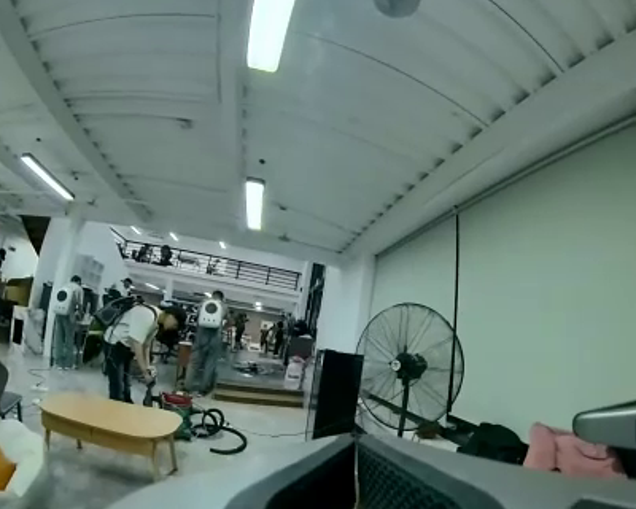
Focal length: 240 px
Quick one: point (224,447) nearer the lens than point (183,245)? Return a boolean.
True
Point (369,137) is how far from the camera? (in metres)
2.15 metres.
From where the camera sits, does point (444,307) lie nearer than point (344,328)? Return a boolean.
True
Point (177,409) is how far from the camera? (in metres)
1.82 metres.
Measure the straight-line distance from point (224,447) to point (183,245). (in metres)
5.60 metres.
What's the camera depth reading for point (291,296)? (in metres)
6.31 metres.
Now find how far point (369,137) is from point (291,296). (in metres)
4.84 metres.
